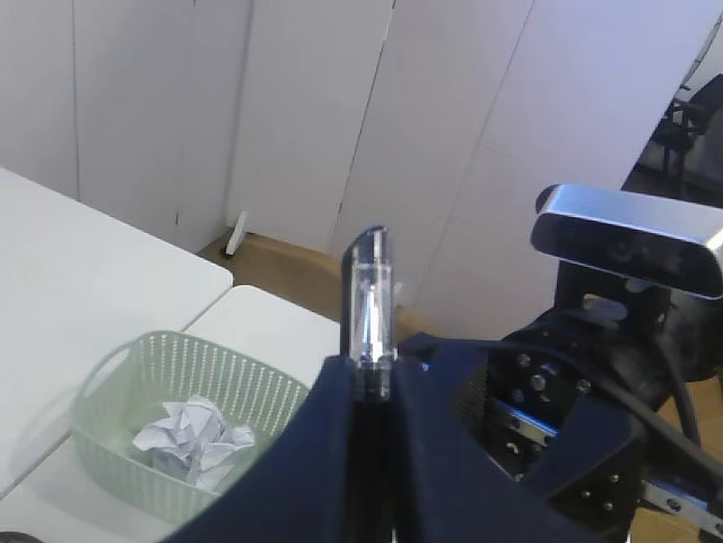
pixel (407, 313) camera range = 2.1 m
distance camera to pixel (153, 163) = 1.6 m
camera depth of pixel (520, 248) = 1.8 m
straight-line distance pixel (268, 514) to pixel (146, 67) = 1.5 m
